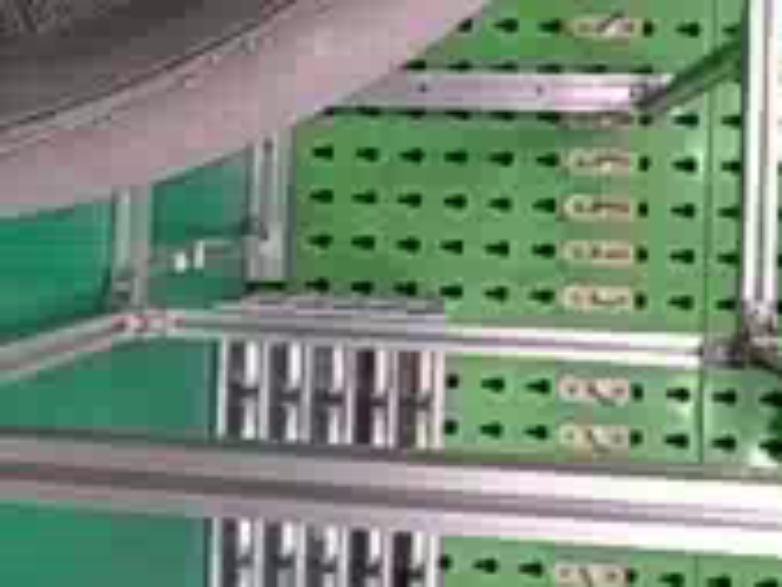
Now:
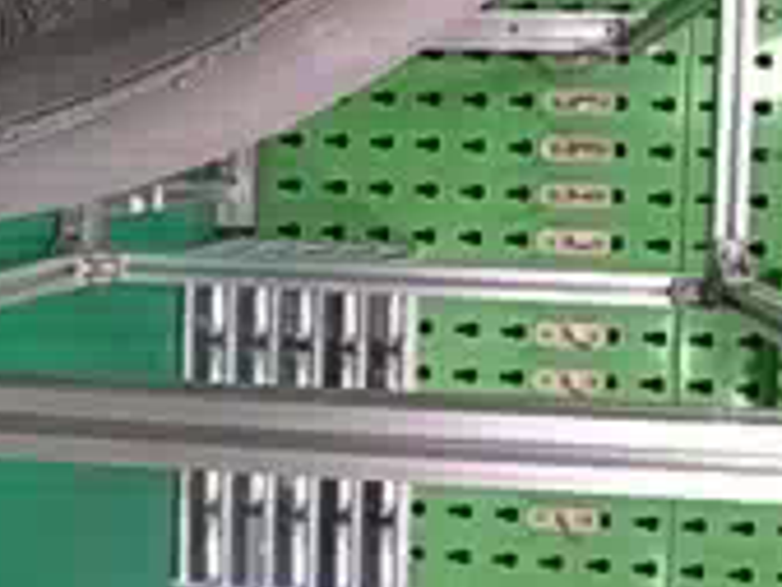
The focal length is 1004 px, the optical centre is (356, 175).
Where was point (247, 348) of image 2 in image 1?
[280, 403]
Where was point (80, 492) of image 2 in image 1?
[123, 543]
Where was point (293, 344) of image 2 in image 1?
[325, 398]
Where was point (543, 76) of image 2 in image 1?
[568, 136]
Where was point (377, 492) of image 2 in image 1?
[406, 544]
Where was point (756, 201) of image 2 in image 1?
[780, 260]
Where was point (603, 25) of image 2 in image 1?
[627, 87]
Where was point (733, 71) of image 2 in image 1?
[758, 133]
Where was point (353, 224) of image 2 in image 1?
[382, 279]
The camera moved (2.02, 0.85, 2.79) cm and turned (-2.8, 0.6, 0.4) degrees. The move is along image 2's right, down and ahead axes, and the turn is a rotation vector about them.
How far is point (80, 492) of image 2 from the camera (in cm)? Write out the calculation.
In image 1: (123, 543)
Lens distortion: small
Without the rotation = (123, 543) rotated by (2.8, -0.6, -0.4) degrees = (118, 491)
Shift in x = 118 - 80 = 38 px
Pixels from centre = 118 - 356 = -238 px
Depth = (focal length × move right - pixels from centre × move ahead) / shift = (1004 × 2.02 - (-238) × 2.79) / 38 = (2028.08 - (-664.02)) / 38 = 2692.1 / 38 = 70.8 cm
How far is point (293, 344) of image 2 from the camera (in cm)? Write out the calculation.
In image 1: (325, 398)
Lens distortion: small
Without the rotation = (325, 398) rotated by (2.8, -0.6, -0.4) degrees = (316, 347)
Shift in x = 316 - 293 = 23 px
Pixels from centre = 316 - 356 = -40 px
Depth = (focal length × move right - pixels from centre × move ahead) / shift = (1004 × 2.02 - (-40) × 2.79) / 23 = (2028.08 - (-111.6)) / 23 = 2139.68 / 23 = 93.0 cm
